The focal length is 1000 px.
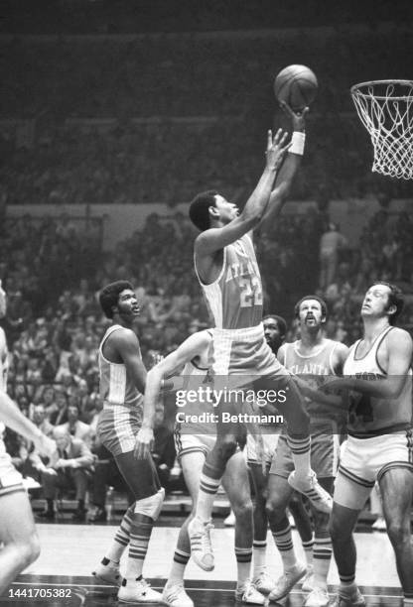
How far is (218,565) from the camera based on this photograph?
338 inches

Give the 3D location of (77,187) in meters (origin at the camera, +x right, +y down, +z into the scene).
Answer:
(-2.75, -2.47, 21.33)

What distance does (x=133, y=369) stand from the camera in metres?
6.86

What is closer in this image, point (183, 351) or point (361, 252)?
point (183, 351)

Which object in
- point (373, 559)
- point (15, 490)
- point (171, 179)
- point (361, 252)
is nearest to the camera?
point (15, 490)

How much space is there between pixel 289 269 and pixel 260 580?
11147 mm

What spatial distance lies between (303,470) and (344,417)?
0.79m

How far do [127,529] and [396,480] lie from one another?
7.43 ft

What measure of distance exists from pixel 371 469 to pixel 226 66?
715 inches

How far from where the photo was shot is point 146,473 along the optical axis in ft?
22.4

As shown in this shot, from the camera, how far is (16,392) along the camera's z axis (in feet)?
48.3

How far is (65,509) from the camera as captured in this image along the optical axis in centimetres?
1252

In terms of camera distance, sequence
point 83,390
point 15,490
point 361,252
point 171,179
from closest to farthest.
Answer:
point 15,490 < point 83,390 < point 361,252 < point 171,179

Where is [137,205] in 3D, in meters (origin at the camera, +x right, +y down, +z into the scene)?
(-1.40, -1.99, 20.31)

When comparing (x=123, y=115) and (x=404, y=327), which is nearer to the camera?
(x=404, y=327)

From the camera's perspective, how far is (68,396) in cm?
1350

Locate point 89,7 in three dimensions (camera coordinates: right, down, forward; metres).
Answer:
(-2.73, -6.93, 23.33)

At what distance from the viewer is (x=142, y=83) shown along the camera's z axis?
23.2 m

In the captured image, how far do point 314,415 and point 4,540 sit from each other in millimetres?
3192

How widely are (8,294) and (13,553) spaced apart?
14200 millimetres

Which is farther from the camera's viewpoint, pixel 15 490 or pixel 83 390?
pixel 83 390

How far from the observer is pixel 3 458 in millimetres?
4883

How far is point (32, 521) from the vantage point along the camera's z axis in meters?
4.81
